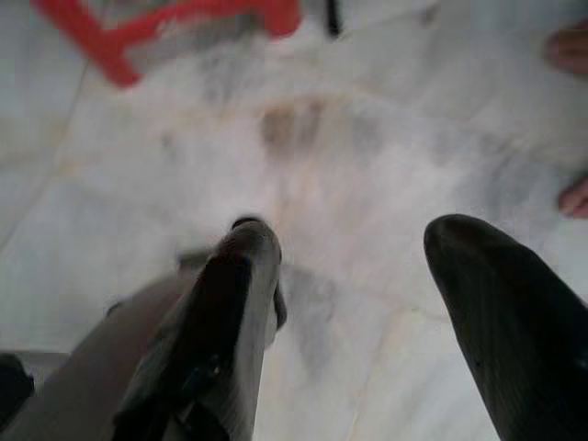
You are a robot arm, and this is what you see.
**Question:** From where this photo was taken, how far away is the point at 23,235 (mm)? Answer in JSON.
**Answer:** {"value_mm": 655}

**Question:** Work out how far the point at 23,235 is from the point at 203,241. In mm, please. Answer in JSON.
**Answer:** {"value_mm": 321}

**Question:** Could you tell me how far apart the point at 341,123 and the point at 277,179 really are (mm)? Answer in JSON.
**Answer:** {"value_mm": 144}

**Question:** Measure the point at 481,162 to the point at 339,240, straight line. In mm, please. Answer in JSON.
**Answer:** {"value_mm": 275}

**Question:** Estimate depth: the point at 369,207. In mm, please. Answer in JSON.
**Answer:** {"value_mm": 634}

